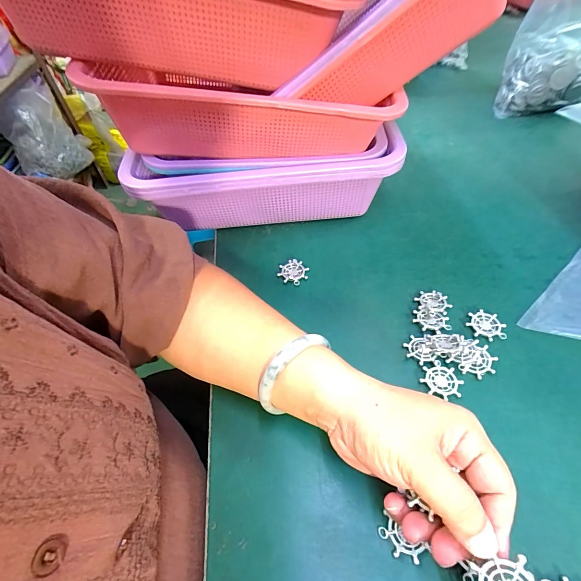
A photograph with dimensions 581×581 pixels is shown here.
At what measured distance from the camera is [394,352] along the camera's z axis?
302 mm

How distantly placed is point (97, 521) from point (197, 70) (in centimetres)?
32.1

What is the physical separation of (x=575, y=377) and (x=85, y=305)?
38.7 cm

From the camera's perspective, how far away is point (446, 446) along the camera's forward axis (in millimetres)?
182

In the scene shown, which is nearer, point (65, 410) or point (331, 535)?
point (65, 410)

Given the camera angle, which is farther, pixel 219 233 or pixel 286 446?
pixel 219 233

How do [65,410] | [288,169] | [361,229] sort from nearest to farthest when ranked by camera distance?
1. [65,410]
2. [288,169]
3. [361,229]

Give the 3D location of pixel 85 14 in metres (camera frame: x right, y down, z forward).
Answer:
(-0.150, -0.201, 0.247)

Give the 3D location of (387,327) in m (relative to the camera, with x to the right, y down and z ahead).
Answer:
(0.094, 0.037, 0.318)

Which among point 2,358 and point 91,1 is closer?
point 2,358

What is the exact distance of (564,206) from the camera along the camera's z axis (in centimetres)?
42.6

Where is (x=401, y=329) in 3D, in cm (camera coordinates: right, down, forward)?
(10.6, 3.8, 31.5)

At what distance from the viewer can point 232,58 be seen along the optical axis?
26.7 cm

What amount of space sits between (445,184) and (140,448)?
470 mm

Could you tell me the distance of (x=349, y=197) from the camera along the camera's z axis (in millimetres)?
377

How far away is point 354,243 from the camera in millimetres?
395

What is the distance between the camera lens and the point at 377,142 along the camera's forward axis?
1.201 feet

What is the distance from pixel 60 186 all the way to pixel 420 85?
2.142 feet

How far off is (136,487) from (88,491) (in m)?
0.031

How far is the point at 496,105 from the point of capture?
0.599 metres

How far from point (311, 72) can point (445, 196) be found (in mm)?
252

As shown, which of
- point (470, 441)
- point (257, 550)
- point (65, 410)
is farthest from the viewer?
point (257, 550)

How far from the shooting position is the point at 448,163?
49.8cm
